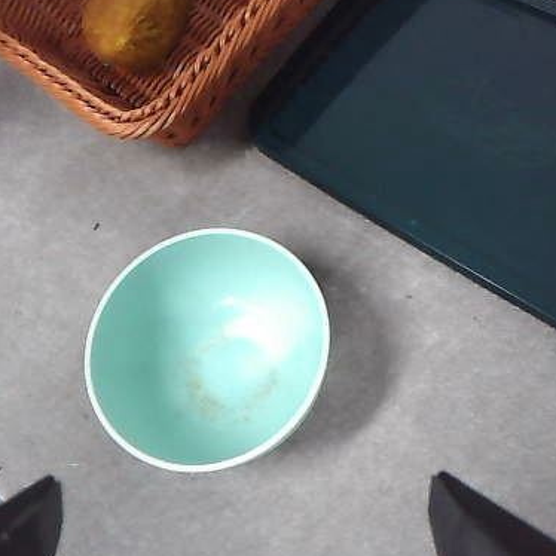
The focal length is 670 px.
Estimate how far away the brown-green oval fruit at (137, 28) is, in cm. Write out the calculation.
True span ≈ 6.4 cm
Edge pixels: (82, 28), (183, 28)
Span in the image = 183 - 82 = 101 px
Distance = focal length × true span / span in the image = 670 × 6.4 / 101 = 42.5 cm
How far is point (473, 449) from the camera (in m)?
0.319
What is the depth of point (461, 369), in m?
0.332
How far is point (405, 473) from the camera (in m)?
0.323
